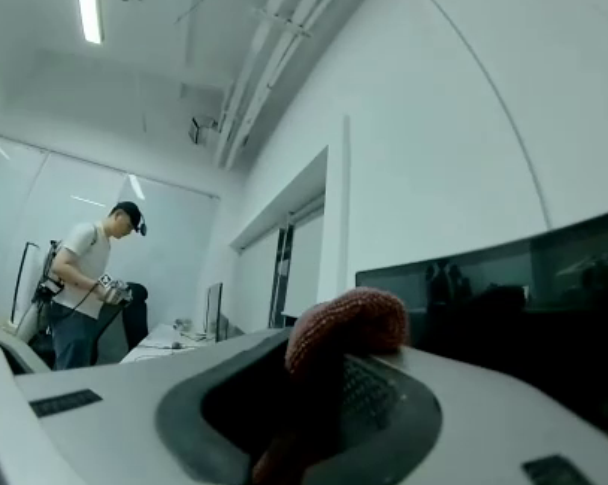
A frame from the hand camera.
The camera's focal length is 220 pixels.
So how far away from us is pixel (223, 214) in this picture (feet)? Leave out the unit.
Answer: 8.9
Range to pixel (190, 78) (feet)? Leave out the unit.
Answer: 7.0
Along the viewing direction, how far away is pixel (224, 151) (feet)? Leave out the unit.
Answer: 8.5
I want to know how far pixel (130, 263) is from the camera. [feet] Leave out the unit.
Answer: 7.1
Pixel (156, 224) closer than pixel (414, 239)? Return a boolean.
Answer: False
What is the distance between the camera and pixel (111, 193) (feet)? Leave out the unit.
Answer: 7.2
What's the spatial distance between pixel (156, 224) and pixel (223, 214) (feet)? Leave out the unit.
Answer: 2.7
